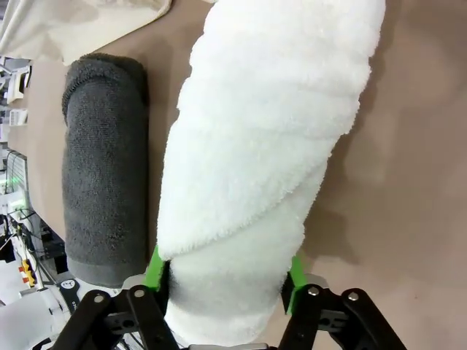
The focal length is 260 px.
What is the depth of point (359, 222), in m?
0.146
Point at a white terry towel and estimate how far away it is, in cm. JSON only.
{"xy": [268, 102], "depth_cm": 9.1}
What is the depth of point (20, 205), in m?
1.257
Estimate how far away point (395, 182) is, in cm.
13.0
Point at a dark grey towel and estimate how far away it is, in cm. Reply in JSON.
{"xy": [104, 102], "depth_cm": 18.2}
